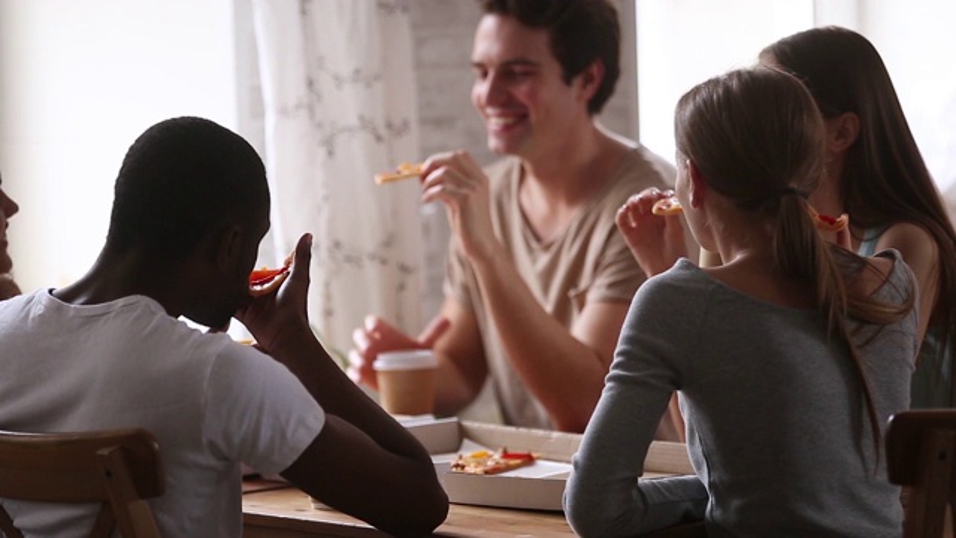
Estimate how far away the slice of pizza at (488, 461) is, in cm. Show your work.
Opposite edges: (450, 465), (536, 458)
Actual size ≈ 13.0 cm
Size in pixels = √((536 - 450)² + (465 - 458)²) = 86 px
Focal length ≈ 2080 px
Depth = focal length × actual size / size in pixels = 2080 × 13.0 / 86 = 314.4 cm
